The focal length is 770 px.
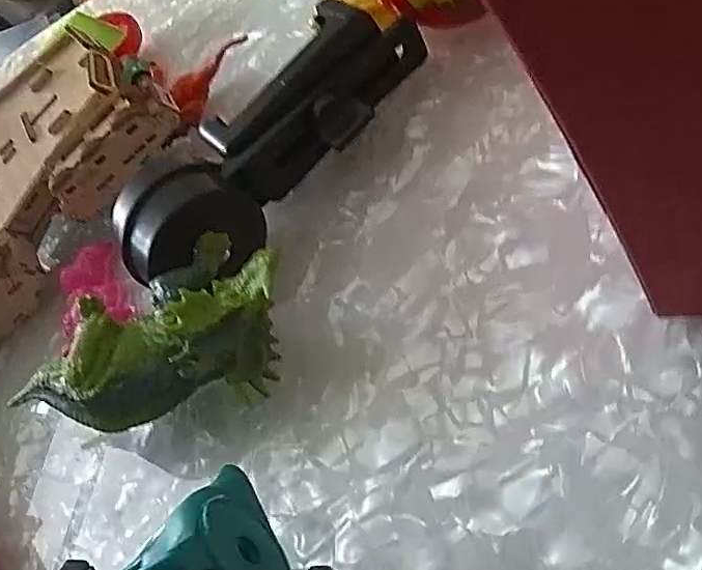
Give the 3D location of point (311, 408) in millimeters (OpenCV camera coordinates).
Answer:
(-11, 35, 217)

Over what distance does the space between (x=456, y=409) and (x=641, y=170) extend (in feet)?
0.272

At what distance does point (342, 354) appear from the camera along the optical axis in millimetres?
223

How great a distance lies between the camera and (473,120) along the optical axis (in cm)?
24.7

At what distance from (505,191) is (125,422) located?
5.24 inches

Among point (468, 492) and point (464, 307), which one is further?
point (464, 307)

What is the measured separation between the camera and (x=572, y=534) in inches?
6.07

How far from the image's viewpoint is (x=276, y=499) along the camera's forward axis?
0.206 meters

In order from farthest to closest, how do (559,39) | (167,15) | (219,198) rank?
1. (167,15)
2. (219,198)
3. (559,39)

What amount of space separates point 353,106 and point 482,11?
5.9cm

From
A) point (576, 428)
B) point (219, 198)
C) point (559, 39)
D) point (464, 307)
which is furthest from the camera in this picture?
point (219, 198)

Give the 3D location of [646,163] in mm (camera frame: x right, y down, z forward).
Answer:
(52, -22, 128)

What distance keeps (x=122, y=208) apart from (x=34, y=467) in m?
0.116

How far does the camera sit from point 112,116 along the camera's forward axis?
0.965 ft

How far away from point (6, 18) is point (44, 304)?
2303 mm

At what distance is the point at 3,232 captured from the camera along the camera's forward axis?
1.074 ft

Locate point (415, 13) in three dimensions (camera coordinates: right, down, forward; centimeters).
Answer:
(2.5, -9.4, 25.9)

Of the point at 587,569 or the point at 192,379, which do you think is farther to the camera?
the point at 192,379

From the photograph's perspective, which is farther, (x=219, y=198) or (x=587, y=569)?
(x=219, y=198)

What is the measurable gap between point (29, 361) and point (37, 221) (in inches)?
2.57

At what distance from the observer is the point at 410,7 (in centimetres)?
25.7

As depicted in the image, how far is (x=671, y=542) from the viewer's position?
0.462 ft

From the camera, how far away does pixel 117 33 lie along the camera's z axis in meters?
0.431
